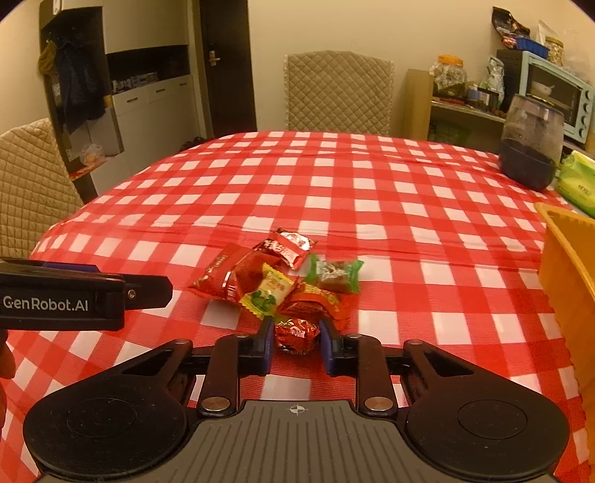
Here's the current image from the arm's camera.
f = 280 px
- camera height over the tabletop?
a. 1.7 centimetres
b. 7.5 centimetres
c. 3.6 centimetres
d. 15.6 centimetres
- d.
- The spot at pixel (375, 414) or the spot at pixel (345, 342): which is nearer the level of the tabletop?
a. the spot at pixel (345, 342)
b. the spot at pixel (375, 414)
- a.
